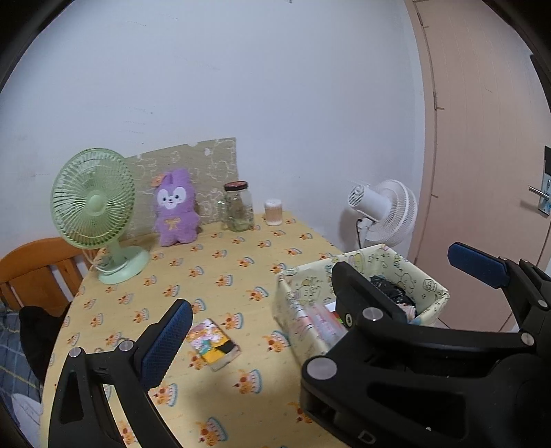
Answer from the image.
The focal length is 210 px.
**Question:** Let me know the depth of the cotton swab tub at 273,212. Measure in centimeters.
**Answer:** 65.0 centimeters

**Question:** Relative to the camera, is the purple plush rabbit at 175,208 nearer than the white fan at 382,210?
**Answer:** yes

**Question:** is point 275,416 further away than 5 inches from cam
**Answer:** yes

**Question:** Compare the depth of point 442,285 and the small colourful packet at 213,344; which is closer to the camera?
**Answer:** the small colourful packet at 213,344

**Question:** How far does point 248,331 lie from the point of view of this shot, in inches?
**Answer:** 12.1 inches

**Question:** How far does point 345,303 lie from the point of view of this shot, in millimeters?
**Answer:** 80 millimeters

